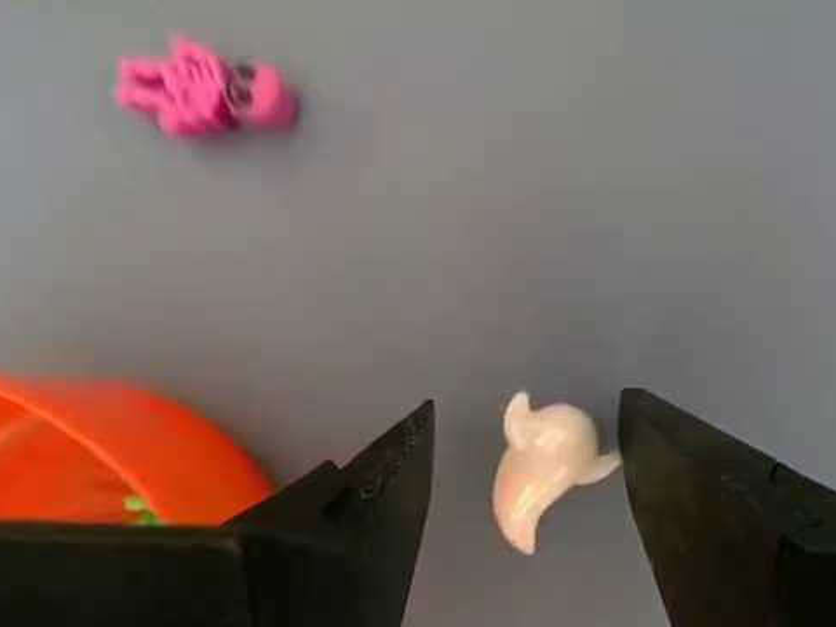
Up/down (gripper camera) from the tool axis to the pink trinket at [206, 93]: up
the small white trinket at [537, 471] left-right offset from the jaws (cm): right by 0.4
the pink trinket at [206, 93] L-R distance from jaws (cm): left by 6.1
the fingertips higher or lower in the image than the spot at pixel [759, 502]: higher
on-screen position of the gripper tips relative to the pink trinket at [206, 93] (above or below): below
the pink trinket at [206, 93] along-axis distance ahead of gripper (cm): 2.4
